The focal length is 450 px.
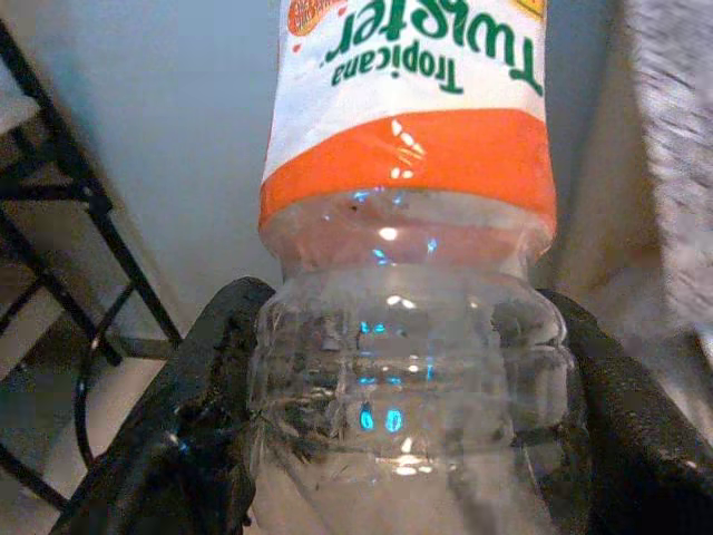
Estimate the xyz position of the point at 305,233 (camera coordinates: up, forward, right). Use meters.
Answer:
(0.005, 0.071, -0.008)

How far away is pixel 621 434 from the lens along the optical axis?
0.062 metres

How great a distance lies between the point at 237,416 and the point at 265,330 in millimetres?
13

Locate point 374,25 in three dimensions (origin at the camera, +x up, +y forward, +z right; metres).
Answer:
(0.036, 0.069, 0.003)

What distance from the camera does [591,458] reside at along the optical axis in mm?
65

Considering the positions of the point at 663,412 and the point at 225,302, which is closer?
the point at 663,412

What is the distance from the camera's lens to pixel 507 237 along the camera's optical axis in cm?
6.9

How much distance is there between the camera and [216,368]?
68 millimetres

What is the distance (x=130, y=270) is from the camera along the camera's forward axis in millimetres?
899

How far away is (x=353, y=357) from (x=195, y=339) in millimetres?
27

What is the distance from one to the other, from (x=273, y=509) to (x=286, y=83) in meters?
0.070

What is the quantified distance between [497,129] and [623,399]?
0.043 m

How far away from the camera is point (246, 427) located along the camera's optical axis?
6.9cm

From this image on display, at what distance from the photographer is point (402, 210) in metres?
0.066

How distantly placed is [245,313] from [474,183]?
1.76 inches

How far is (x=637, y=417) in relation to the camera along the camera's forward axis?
0.061 m

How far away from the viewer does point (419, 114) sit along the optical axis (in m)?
0.066

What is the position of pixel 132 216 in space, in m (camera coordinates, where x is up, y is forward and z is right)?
(0.087, 0.852, -0.425)
